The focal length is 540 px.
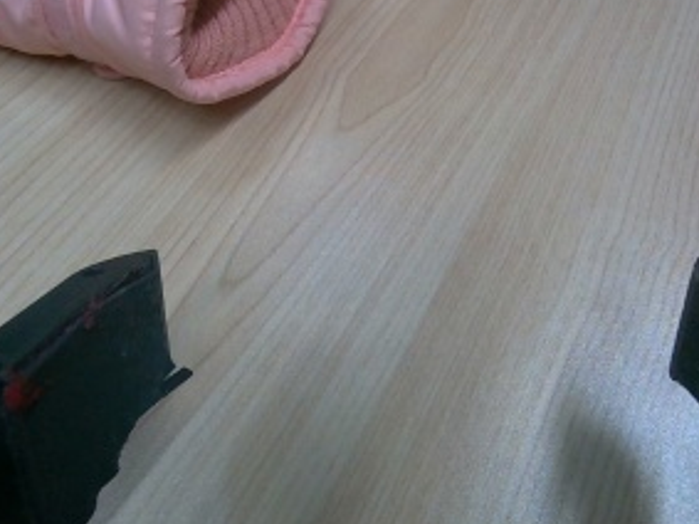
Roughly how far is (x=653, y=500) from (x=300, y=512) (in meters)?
0.068

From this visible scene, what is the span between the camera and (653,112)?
6.00 inches

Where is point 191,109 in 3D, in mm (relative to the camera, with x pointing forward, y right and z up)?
(171, -50, 48)

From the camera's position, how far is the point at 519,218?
13.7cm

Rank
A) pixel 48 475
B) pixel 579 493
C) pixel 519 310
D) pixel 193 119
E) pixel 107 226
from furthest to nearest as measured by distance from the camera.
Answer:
pixel 193 119 → pixel 107 226 → pixel 519 310 → pixel 579 493 → pixel 48 475

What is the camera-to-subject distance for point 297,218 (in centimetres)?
14.3

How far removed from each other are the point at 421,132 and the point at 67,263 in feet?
0.338

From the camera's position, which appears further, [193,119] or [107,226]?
[193,119]

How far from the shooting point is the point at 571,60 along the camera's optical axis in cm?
16.8

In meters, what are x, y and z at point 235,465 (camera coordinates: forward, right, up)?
(0.111, -0.023, -0.042)

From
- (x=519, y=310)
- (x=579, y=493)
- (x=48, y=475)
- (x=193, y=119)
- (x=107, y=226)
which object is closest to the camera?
(x=48, y=475)

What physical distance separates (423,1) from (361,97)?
5.4cm

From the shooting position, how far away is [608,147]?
0.483ft

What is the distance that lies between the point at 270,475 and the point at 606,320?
0.081m

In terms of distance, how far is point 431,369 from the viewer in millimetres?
117

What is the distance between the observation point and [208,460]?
0.112 meters

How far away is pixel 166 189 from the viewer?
15.3cm

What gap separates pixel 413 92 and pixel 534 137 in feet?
0.130

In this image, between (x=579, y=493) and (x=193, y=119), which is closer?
(x=579, y=493)

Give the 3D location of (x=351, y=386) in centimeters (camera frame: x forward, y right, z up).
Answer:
(11.7, 0.1, -2.7)

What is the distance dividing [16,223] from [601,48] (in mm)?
185

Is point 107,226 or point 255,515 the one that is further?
point 107,226

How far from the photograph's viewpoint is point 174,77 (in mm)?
150
